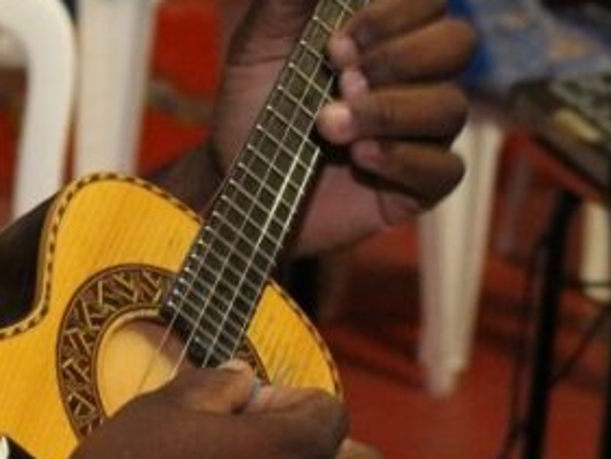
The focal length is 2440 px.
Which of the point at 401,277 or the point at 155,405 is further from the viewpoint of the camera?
the point at 401,277

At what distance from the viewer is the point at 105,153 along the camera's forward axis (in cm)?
386

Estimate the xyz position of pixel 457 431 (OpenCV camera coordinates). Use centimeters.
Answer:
(26, 34, 419)

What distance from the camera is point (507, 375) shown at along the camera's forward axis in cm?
461

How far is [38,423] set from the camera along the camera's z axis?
56.4 inches

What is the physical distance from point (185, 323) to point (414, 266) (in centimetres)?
384

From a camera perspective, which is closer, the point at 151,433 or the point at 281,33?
the point at 151,433

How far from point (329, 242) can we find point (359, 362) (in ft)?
9.09

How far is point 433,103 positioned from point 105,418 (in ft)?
1.27

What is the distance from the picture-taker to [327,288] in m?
4.89

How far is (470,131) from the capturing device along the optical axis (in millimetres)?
4538

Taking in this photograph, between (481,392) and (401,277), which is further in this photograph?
(401,277)

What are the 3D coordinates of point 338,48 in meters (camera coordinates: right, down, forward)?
(0.02, -0.13, 1.70)

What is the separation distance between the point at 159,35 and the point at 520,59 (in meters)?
1.31

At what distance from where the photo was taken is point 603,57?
4.62 metres

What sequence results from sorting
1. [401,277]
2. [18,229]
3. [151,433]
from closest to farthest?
[151,433] < [18,229] < [401,277]

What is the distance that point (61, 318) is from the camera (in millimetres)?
1495

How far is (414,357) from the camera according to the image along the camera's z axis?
471 centimetres

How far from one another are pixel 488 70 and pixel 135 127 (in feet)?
2.85

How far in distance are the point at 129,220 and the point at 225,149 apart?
0.23 m

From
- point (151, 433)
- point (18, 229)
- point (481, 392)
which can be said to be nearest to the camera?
point (151, 433)

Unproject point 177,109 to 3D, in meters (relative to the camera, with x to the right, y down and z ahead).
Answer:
(-0.25, -0.23, 4.72)

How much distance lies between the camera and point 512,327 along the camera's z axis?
4.98 metres
